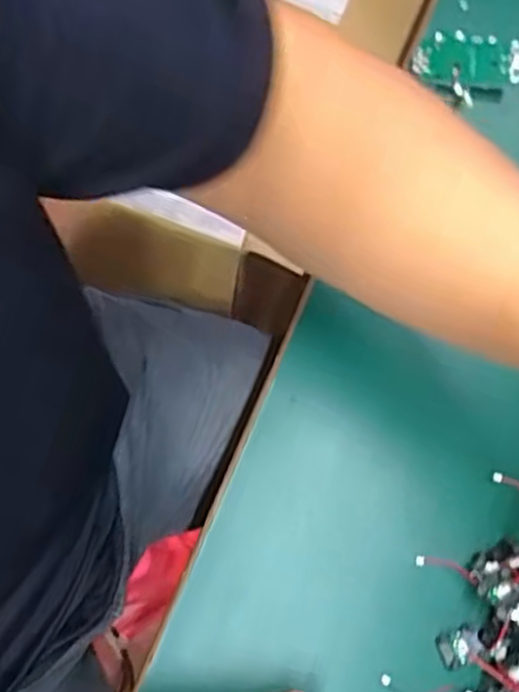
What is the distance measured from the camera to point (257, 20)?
12.94 inches

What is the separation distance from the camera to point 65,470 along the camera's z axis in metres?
0.428

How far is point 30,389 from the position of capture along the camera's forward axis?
1.187 ft

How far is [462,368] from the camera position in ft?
1.614

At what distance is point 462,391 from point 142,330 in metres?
0.262

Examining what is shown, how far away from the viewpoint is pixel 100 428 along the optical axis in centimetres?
45.7

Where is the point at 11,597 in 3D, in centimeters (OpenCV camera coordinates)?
(-14.5, 14.7, 41.1)

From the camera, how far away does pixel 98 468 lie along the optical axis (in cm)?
47.0

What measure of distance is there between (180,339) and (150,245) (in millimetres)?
81

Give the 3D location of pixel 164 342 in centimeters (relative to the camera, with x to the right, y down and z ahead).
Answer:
(-7.8, 0.0, 61.3)

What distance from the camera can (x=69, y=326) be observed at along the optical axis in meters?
0.376

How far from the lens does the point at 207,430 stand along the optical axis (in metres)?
0.621

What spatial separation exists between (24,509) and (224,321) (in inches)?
11.62

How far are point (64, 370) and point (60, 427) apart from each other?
0.038m

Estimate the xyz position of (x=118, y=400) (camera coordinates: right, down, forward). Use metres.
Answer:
(-0.090, 0.037, 0.470)

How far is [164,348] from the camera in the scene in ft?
2.005

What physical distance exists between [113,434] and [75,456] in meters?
0.044
